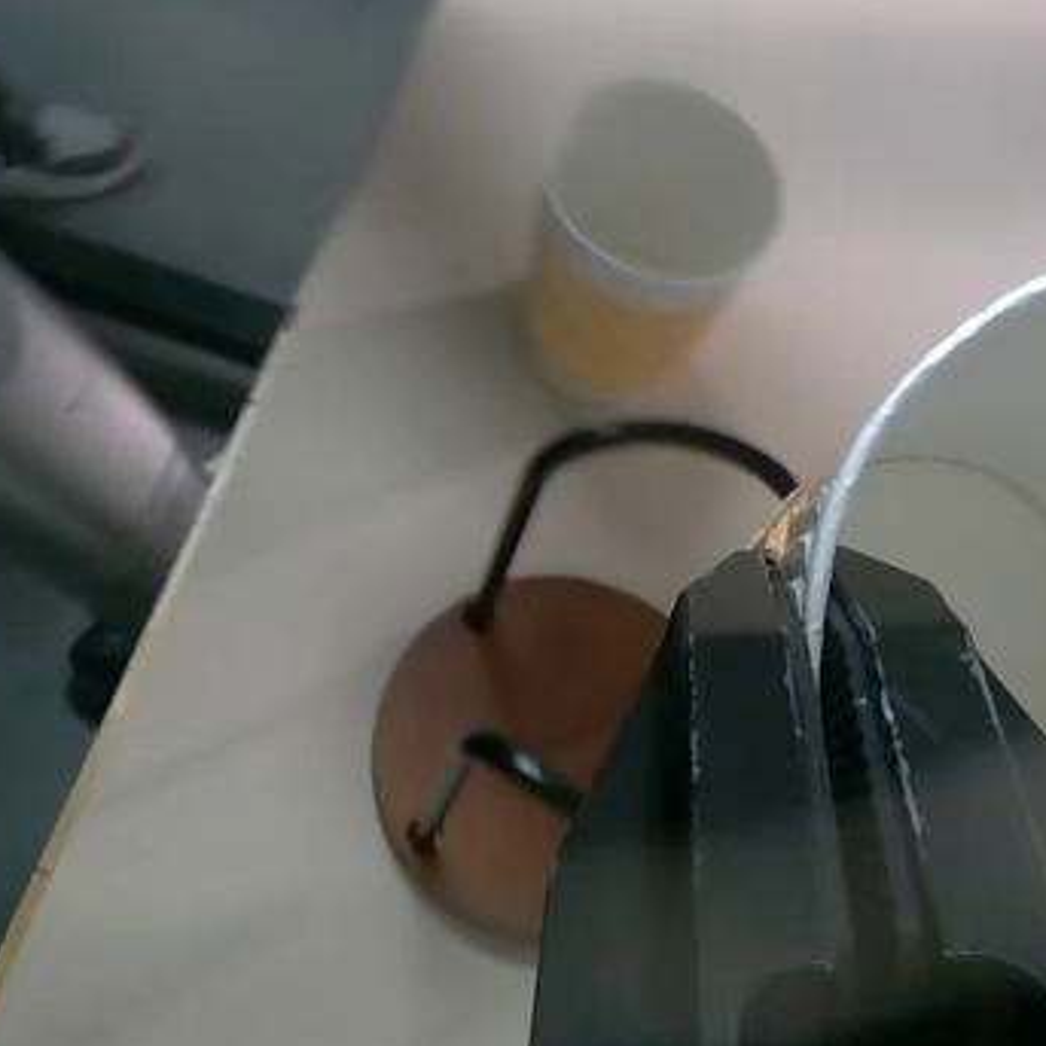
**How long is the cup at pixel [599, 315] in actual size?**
It comes to about 10.2 cm.

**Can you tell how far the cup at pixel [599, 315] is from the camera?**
That's 35.7 cm.

